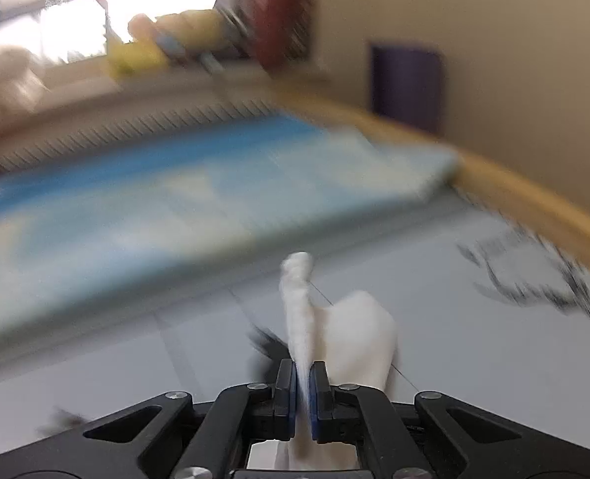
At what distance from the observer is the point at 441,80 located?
0.916 m

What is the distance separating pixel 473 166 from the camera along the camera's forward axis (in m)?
0.520

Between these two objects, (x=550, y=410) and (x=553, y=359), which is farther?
(x=553, y=359)

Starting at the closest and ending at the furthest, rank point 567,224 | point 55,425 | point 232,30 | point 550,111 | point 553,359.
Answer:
point 55,425 < point 553,359 < point 567,224 < point 550,111 < point 232,30

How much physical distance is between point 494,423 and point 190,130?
91.8 cm

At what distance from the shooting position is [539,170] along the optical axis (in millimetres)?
739

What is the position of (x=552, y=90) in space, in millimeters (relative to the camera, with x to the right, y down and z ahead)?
(579, -363, 652)

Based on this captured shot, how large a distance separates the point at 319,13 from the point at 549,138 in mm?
739

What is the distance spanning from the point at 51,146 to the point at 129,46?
371mm

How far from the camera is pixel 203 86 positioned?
0.972m

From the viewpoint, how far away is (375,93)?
93.9 centimetres

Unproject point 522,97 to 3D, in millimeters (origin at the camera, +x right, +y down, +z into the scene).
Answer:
(541, -360, 729)

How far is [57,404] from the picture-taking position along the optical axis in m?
0.217

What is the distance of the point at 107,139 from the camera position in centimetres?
85.4

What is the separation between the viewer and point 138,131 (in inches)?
35.55

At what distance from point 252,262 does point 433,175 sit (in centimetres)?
30.8

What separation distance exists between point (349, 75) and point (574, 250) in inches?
34.73

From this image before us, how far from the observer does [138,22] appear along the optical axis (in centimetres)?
95.0

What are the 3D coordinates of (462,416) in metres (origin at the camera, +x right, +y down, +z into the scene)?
(0.041, 0.042, 0.076)

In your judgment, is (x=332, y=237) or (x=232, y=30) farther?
(x=232, y=30)

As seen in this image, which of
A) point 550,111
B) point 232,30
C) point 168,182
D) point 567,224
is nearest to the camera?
point 567,224

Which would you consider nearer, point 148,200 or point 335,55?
point 148,200

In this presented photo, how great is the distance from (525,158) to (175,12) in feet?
3.416
